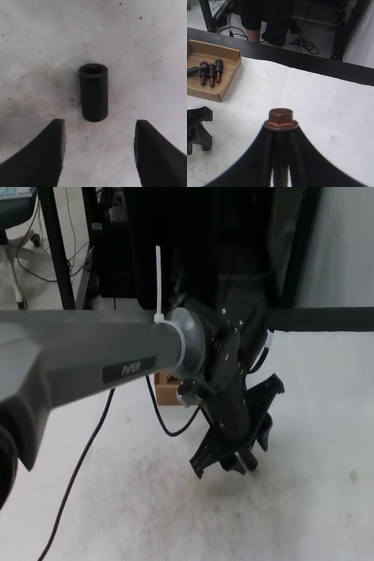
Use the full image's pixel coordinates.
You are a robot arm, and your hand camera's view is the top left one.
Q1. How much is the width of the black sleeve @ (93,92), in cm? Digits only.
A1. 2

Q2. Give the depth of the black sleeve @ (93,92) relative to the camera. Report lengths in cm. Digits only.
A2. 13

